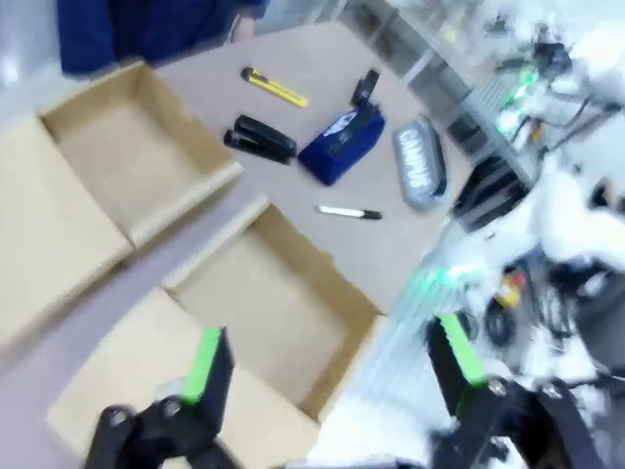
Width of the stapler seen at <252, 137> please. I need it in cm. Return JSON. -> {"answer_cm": 5.1}
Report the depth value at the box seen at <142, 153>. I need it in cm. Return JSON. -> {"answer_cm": 47.2}
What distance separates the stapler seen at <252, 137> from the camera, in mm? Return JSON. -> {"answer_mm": 549}
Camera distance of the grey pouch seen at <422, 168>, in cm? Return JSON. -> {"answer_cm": 75.4}
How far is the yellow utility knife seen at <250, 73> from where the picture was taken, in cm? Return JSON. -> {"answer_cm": 63.5}
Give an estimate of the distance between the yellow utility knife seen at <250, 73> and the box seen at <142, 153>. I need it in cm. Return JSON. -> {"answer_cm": 28.8}
